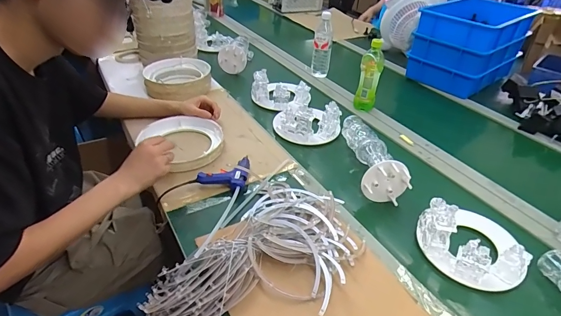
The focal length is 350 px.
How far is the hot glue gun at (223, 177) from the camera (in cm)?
81.5
